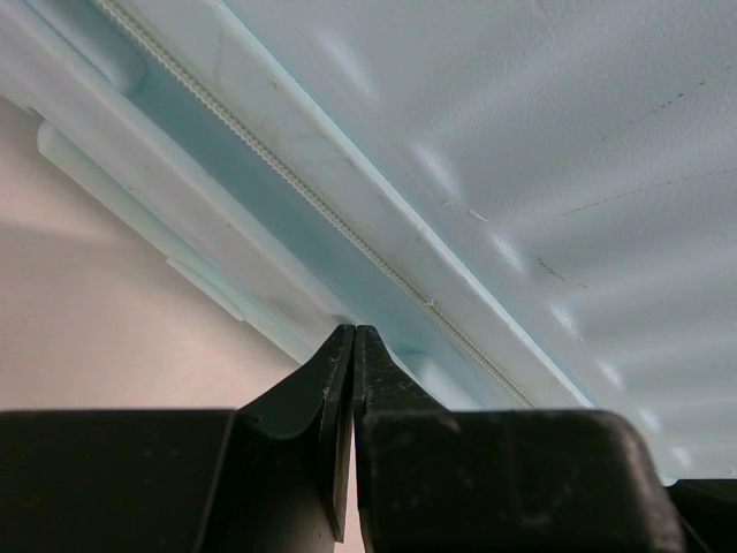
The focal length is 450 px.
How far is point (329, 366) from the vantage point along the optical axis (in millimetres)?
103

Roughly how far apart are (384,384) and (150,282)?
14.6 centimetres

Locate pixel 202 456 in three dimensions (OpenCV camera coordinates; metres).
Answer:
(-0.012, 0.012, 0.032)

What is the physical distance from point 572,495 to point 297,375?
7.5cm

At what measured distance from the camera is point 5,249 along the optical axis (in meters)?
0.164

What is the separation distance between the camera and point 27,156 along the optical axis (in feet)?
0.578

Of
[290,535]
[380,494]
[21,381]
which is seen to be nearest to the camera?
[380,494]

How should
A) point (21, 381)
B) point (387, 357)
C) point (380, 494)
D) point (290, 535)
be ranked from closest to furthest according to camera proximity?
point (380, 494) < point (290, 535) < point (387, 357) < point (21, 381)

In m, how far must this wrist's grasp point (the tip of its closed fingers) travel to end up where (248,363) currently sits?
0.095

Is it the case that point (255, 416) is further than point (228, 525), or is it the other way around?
point (255, 416)

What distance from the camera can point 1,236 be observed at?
6.45 inches

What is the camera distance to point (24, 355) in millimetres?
161

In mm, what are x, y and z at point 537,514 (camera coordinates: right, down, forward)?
(11, 15, 30)

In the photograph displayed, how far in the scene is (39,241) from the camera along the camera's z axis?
17.2 centimetres

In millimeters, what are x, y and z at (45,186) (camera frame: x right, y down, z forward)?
(-130, -39, 178)

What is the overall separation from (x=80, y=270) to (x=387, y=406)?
0.158 metres

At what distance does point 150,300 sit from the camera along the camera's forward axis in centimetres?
19.6

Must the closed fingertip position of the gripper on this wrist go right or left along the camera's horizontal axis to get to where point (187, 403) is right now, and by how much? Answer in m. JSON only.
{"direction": "left", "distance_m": 0.076}

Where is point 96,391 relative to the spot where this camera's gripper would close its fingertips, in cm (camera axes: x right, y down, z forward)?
(-10.2, 2.6, 2.5)

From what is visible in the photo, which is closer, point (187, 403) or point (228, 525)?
point (228, 525)

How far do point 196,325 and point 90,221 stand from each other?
62mm

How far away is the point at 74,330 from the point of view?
0.570ft

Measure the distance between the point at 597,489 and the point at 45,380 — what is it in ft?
0.626

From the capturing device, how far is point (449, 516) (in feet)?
0.097

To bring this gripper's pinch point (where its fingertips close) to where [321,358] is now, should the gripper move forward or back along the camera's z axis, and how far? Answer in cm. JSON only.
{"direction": "back", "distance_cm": 4.0}
